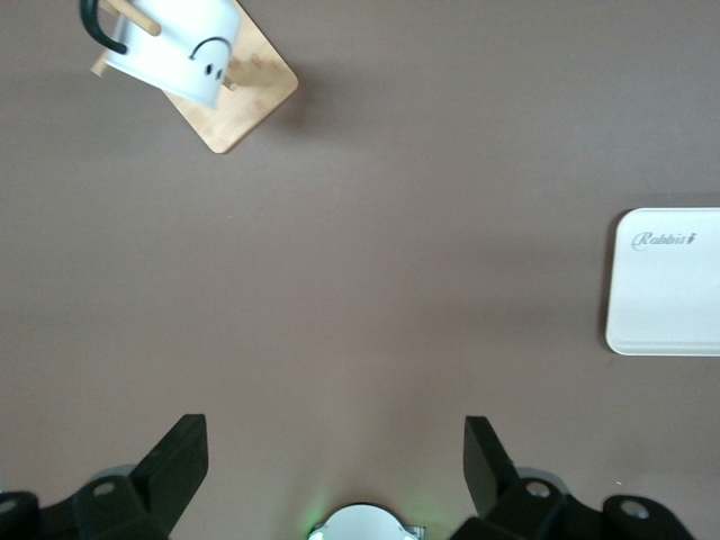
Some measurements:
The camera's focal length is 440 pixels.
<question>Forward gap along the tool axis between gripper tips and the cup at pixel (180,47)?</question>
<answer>About 197 mm</answer>
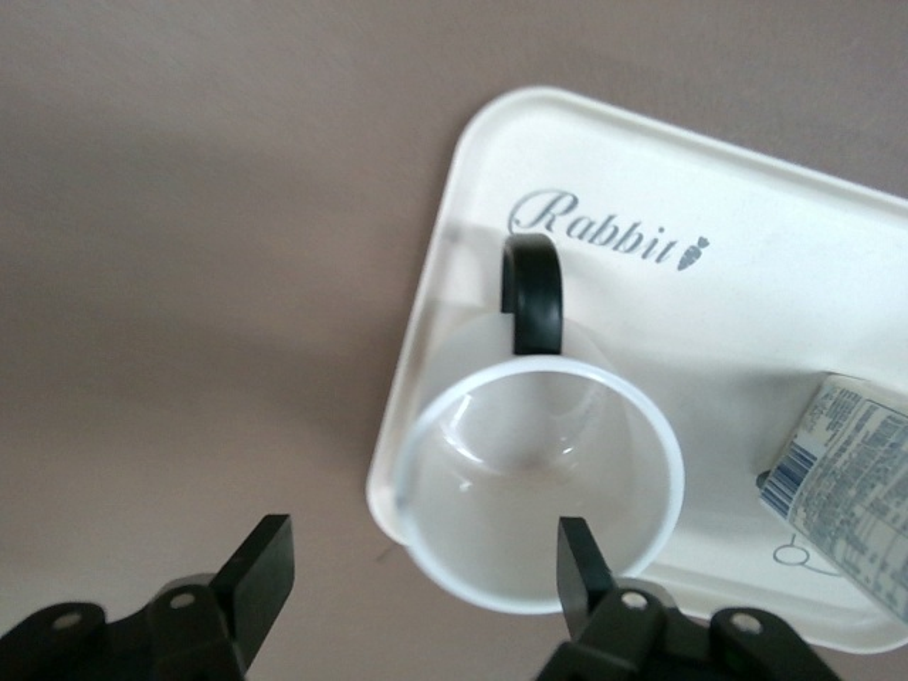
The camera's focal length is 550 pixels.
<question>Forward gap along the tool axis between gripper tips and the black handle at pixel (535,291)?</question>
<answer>About 17 mm</answer>
